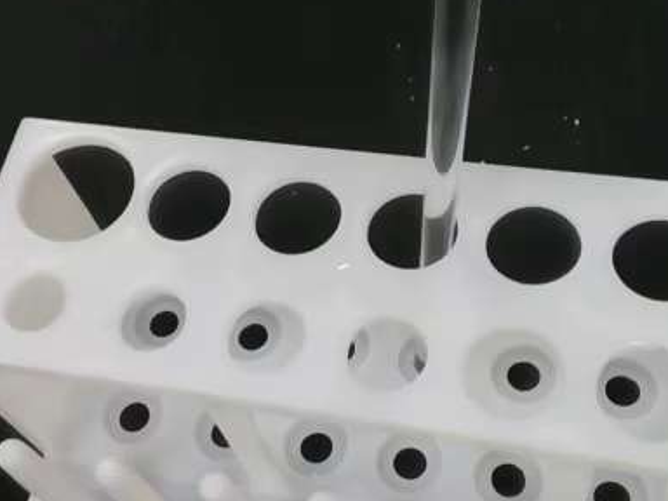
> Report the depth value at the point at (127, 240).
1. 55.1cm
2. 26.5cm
2
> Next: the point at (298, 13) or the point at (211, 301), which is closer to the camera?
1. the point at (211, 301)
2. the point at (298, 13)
1
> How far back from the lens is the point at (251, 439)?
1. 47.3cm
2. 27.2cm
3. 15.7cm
2
